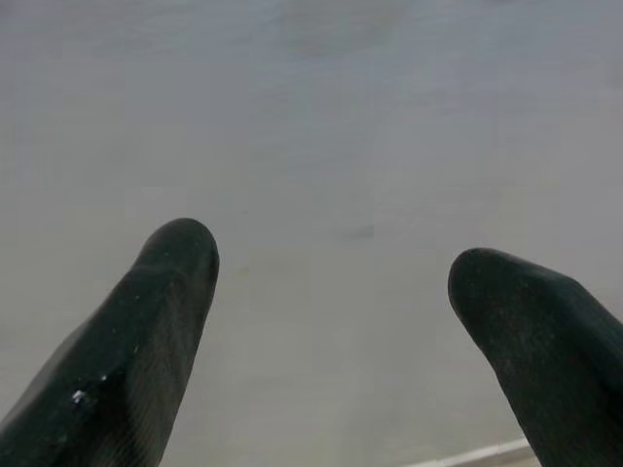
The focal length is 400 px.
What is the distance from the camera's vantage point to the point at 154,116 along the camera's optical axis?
0.820ft

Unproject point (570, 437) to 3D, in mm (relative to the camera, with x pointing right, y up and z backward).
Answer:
(42, -34, -64)

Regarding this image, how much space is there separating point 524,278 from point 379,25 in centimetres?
22.9

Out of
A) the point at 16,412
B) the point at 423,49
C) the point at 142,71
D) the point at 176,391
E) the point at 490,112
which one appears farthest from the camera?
the point at 490,112

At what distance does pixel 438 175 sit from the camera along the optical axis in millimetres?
346

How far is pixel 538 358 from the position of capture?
0.233ft

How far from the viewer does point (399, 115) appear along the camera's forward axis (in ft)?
0.986

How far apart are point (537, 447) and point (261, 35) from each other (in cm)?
24.3

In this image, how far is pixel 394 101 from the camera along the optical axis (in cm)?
29.3

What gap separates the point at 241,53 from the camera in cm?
24.3

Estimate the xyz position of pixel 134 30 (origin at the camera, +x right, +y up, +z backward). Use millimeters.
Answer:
(-100, 113, -220)

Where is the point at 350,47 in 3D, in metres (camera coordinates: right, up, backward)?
(0.025, 0.122, -0.260)

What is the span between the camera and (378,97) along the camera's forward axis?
28.7 cm

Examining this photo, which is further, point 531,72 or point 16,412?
point 531,72

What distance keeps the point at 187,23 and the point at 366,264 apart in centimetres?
25.2

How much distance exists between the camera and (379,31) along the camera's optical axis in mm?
259

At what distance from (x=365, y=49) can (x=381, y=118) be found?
0.053 m

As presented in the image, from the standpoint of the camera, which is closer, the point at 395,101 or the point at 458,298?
the point at 458,298

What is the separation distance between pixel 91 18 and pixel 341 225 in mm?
227

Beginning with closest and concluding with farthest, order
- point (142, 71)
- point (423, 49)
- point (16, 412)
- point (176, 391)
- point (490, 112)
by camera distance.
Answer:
point (16, 412)
point (176, 391)
point (142, 71)
point (423, 49)
point (490, 112)

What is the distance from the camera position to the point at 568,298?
0.229 ft

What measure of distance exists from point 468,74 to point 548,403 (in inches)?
11.12

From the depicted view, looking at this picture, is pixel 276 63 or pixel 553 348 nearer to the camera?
pixel 553 348
